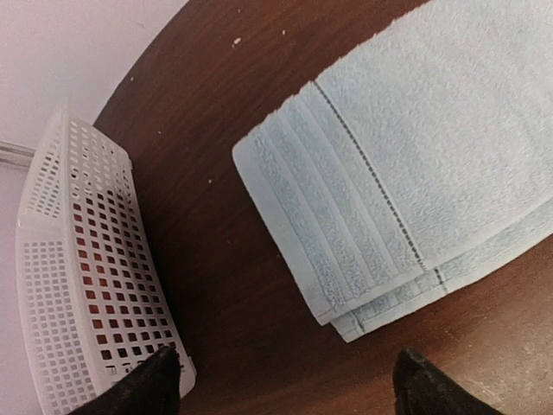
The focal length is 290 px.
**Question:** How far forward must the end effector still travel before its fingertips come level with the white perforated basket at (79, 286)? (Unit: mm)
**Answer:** 56 mm

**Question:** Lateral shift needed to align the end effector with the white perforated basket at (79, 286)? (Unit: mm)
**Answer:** left 134 mm

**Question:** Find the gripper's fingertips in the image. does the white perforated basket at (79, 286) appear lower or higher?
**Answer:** higher

